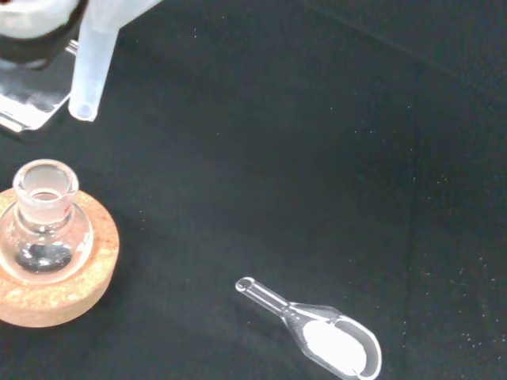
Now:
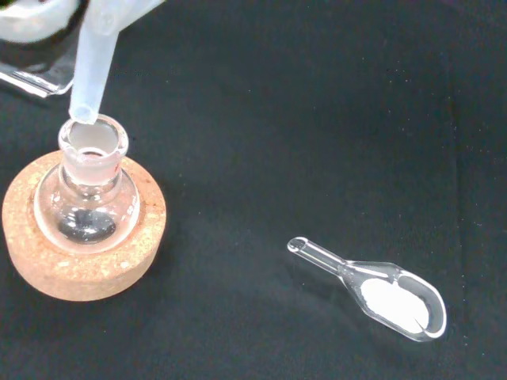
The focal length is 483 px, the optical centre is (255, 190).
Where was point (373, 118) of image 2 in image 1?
[335, 165]
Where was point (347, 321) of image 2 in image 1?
[286, 360]
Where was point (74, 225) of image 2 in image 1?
[28, 257]
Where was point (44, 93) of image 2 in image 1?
[19, 128]
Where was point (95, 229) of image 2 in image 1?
[49, 262]
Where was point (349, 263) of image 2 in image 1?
[292, 305]
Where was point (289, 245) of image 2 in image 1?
[237, 285]
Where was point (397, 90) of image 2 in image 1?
[361, 140]
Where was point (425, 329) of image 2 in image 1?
[360, 373]
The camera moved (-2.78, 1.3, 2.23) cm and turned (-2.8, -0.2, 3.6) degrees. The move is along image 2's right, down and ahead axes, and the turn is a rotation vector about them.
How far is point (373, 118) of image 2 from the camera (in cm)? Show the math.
In image 1: (335, 165)
Lens distortion: small
With the camera's turn undone = (335, 165) rotated by (2.8, 0.2, -3.6) degrees = (335, 136)
Shift in x = 335 - 373 = -38 px
Pixels from centre = 335 - 255 = 80 px
Depth = (focal length * move right - pixels from centre * move ahead) / shift = (483 * (-2.78) - 80 * 2.23) / (-38) = (-1342.74 - 178.4) / (-38) = -1521.14 / (-38) = 40.0 cm
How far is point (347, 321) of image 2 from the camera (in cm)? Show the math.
In image 1: (286, 360)
Lens distortion: small
With the camera's turn undone = (286, 360) rotated by (2.8, 0.2, -3.6) degrees = (297, 332)
Shift in x = 297 - 347 = -50 px
Pixels from centre = 297 - 255 = 42 px
Depth = (focal length * move right - pixels from centre * move ahead) / shift = (483 * (-2.78) - 42 * 2.23) / (-50) = (-1342.74 - 93.66) / (-50) = -1436.4 / (-50) = 28.7 cm
